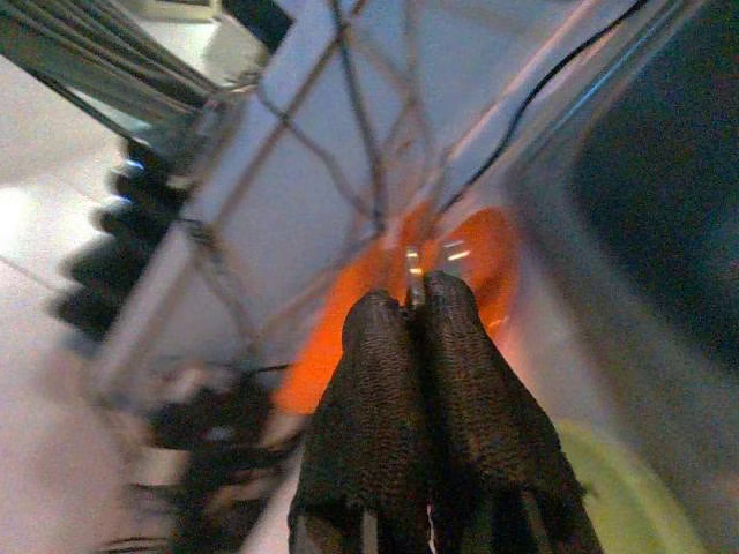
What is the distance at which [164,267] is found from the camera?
0.547 m

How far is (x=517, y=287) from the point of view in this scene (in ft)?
0.948

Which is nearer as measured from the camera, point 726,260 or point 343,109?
point 726,260

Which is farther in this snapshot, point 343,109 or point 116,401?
point 116,401

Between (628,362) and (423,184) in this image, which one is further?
(423,184)

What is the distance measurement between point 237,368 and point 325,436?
1.895ft

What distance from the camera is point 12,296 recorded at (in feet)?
2.340

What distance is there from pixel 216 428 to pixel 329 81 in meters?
0.406

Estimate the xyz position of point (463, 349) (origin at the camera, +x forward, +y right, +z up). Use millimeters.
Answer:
(70, 14, -10)

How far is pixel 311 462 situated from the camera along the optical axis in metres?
0.063

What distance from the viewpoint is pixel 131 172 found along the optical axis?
21.94 inches

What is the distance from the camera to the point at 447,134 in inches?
18.19

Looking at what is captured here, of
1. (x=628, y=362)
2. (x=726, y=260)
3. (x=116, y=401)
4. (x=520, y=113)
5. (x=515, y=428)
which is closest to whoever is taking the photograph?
(x=515, y=428)

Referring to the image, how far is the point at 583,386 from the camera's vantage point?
19.7cm

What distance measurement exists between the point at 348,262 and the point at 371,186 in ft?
0.296

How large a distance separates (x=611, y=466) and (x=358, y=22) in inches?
15.67

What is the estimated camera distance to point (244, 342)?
0.601 meters

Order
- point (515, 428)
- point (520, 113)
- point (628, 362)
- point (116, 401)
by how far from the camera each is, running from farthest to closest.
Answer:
point (116, 401)
point (520, 113)
point (628, 362)
point (515, 428)

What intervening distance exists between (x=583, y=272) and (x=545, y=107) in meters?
0.230

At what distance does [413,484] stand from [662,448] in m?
0.134

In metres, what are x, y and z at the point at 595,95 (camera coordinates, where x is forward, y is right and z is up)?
(0.355, 0.175, 0.145)

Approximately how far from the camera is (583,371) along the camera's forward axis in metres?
0.203

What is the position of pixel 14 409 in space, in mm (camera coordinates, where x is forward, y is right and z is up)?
(613, -475, -170)
